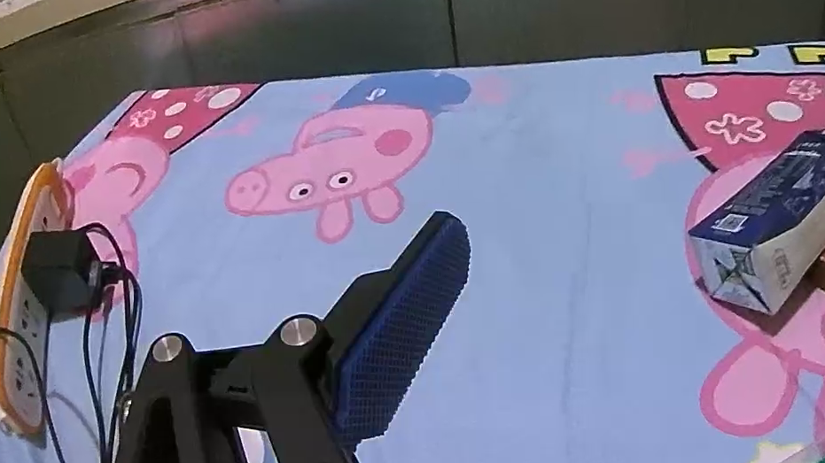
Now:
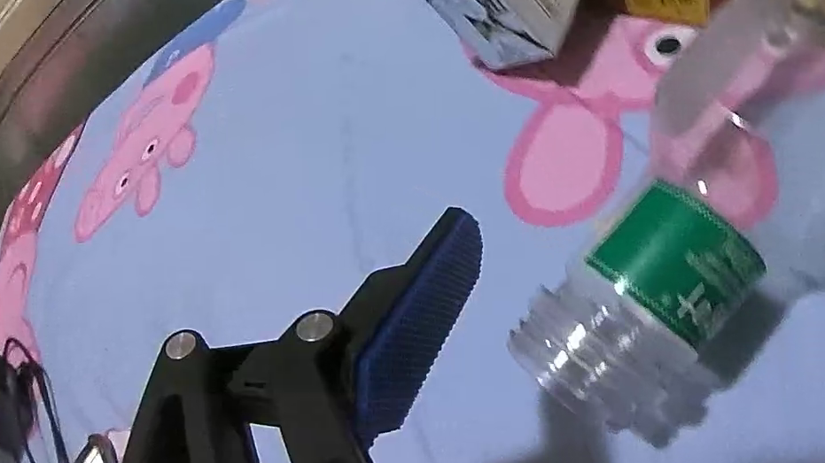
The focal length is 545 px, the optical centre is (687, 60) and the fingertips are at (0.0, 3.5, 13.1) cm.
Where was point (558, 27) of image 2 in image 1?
[783, 296]
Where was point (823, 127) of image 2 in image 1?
out of view
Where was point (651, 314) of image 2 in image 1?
out of view
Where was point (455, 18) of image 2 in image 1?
[704, 254]
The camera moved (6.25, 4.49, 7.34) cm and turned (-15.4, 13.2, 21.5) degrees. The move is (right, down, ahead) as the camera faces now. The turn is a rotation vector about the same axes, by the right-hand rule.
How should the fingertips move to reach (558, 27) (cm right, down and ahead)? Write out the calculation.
Same point in image 1: (783, 296)
Lens distortion: too large to triangulate
Depth ≈ 20.0 cm
Right of the camera = (x − centre x) × depth / focal length = (558 − 687) × 20.0 / 545 = -4.7 cm
Down from the camera = (y − centre y) × depth / focal length = (27 − 60) × 20.0 / 545 = -1.2 cm
From the fingertips = (right, down, depth) − fingertips = (-4.7, -1.2, 20.0) − (0.0, 3.5, 13.1) = (-4.7, -4.7, 6.9) cm
Between the fingers? no
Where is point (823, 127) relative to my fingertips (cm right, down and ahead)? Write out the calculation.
Same point in image 1: out of view, so can't triangulate
Depth ≈ 18.7 cm
Right of the camera ≈ 4.8 cm
Down from the camera ≈ 2.4 cm
From the fingertips = (right, down, depth) − fingertips = (4.8, 2.4, 18.7) − (0.0, 3.5, 13.1) = (4.8, -1.1, 5.6) cm
Between the fingers? no
